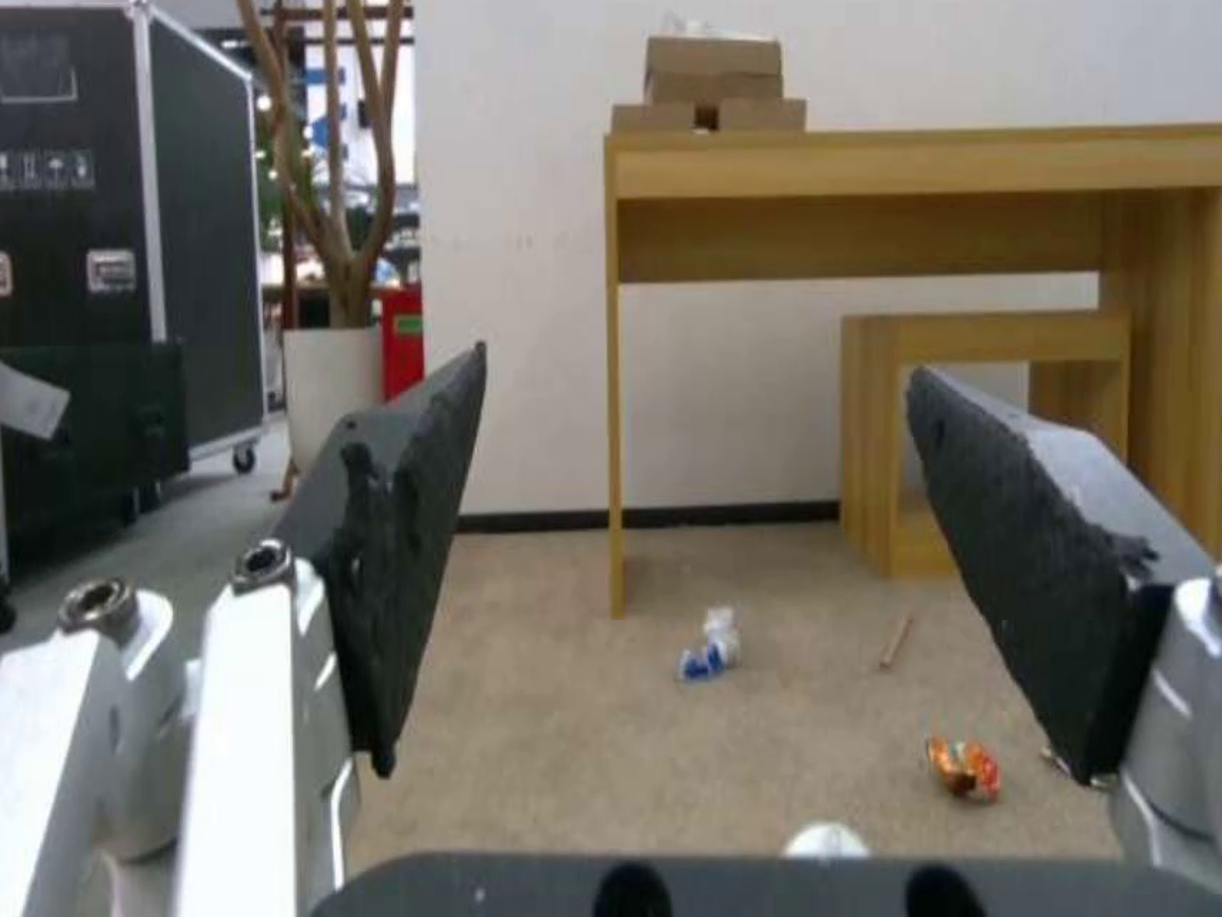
Please give distance of the orange wrapper from the blue-white wad. [centimeters] No need to be exact. Spell it out.
forty-five centimetres
So how far away from us is the wooden stick in this picture? [centimeters] No need to be exact. Spell it out.
one hundred thirty-one centimetres
how long is the thing, the orange wrapper
[centimeters] No need to be exact. Spell it out.
nine centimetres
